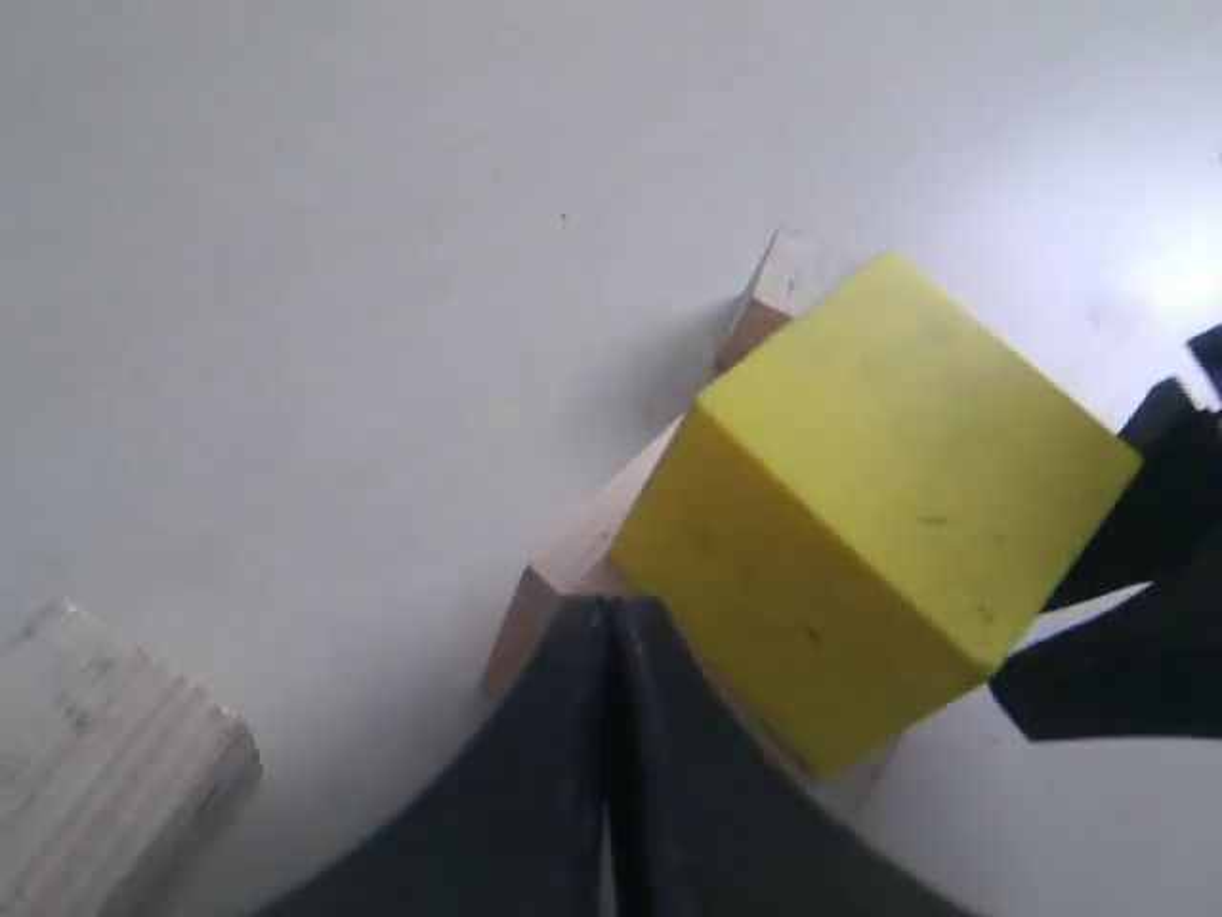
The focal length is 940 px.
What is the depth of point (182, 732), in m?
0.191
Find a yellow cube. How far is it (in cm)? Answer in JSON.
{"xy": [860, 516], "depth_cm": 14.5}
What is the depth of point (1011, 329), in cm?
38.6
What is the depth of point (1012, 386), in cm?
16.8
